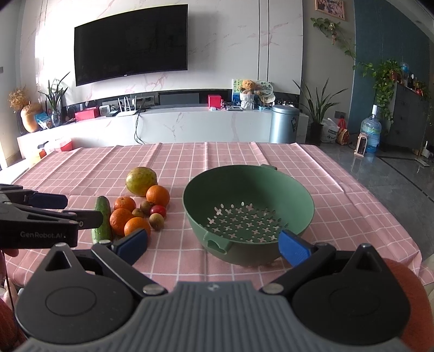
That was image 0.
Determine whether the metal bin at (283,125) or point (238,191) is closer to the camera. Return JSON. {"estimate": "point (238,191)"}
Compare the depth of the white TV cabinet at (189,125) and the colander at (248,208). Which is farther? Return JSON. {"estimate": "white TV cabinet"}
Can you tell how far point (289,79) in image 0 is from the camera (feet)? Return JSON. {"estimate_ft": 6.0}
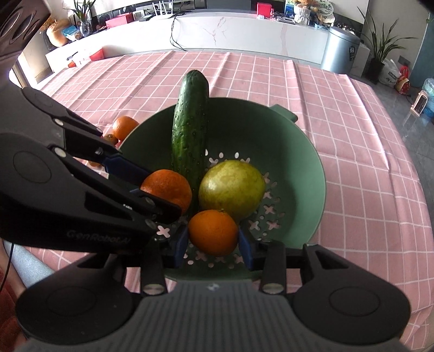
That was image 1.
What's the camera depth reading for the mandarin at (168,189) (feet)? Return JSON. {"estimate_ft": 0.5}
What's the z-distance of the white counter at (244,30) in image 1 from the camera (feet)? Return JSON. {"estimate_ft": 4.1}
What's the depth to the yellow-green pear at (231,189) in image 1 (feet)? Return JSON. {"estimate_ft": 0.6}
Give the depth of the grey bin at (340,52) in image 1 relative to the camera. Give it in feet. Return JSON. {"estimate_ft": 3.2}
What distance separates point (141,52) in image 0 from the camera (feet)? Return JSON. {"estimate_ft": 5.0}
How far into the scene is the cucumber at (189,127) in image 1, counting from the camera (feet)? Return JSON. {"estimate_ft": 0.6}
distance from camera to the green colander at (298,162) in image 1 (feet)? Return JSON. {"estimate_ft": 0.6}
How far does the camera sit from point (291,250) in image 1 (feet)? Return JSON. {"estimate_ft": 0.3}
